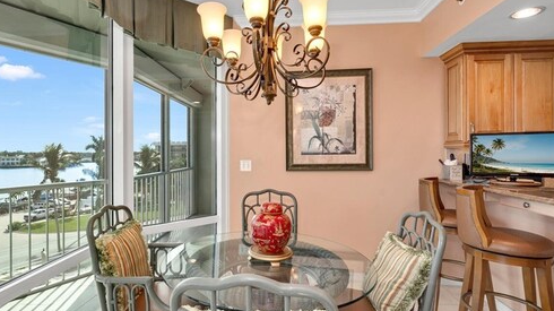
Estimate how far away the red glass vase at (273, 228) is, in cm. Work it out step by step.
Endpoints: (271, 202), (271, 255)
Actual size ≈ 29.6 cm
Apparent size = 255 − 202 = 53 px
Focal length ≈ 310 px
Depth = focal length × actual size ÷ apparent size = 310 × 29.6 ÷ 53 = 173.1 cm
